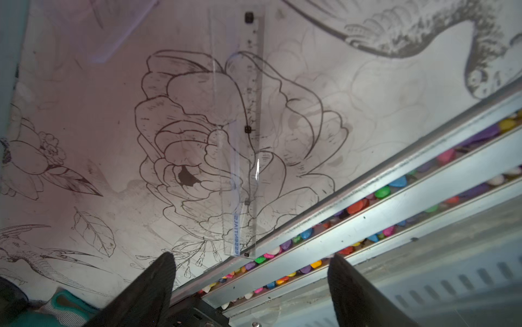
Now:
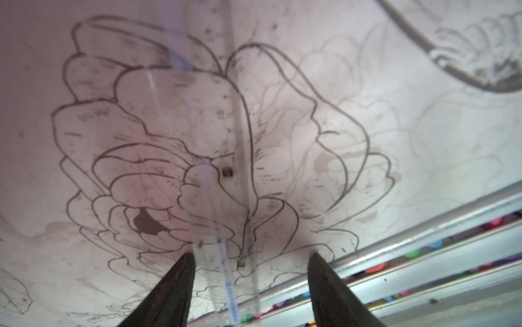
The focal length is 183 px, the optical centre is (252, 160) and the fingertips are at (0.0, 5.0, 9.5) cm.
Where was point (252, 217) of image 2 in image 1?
[253, 167]
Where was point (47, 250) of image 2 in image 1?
[127, 202]
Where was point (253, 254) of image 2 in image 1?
[258, 198]
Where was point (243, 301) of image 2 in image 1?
[256, 241]
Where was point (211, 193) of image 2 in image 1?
[225, 150]
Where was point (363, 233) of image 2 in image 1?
[336, 175]
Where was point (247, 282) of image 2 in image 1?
[256, 223]
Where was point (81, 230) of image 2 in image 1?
[147, 185]
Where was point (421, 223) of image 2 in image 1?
[380, 164]
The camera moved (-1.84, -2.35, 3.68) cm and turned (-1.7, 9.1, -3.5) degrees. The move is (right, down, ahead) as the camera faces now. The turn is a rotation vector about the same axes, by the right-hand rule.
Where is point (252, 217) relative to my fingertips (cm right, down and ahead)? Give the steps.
In image 1: (253, 167)
Lens distortion: small
Without the rotation = (253, 167) rotated by (1.7, -9.1, 3.5) degrees = (223, 161)
Shift in y = 161 - 217 = -56 px
Pixels from centre = 161 - 160 = 1 px
Depth = (focal length · move down - pixels from centre · move ahead) / shift = (183 · (-2.35) - 1 · 3.68) / (-56) = (-430.05 - 3.68) / (-56) = -433.73 / (-56) = 7.7 cm
Right of the camera = (x - centre x) · depth / focal length = (252 - 252) · 7.7 / 183 = 0.0 cm
Down from the camera = (y - centre y) · depth / focal length = (217 - 160) · 7.7 / 183 = 2.4 cm
Offset = (right, down, depth) - fingertips = (0.0, 2.4, 7.7) - (0.0, 5.0, 9.5) = (0.0, -2.6, -1.8) cm
Between the fingers? no
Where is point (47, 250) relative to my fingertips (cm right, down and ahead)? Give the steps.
In image 1: (127, 202)
Lens distortion: small
Without the rotation = (127, 202) rotated by (1.7, -9.1, 3.5) degrees = (77, 192)
Shift in y = 192 - 250 = -58 px
Pixels from centre = 192 - 160 = 32 px
Depth = (focal length · move down - pixels from centre · move ahead) / shift = (183 · (-2.35) - 32 · 3.68) / (-58) = (-430.05 - 117.76) / (-58) = -547.81 / (-58) = 9.4 cm
Right of the camera ≈ -10.5 cm
Down from the camera ≈ 4.4 cm
Offset = (right, down, depth) - fingertips = (-10.5, 4.4, 9.4) - (0.0, 5.0, 9.5) = (-10.5, -0.6, -0.1) cm
Between the fingers? no
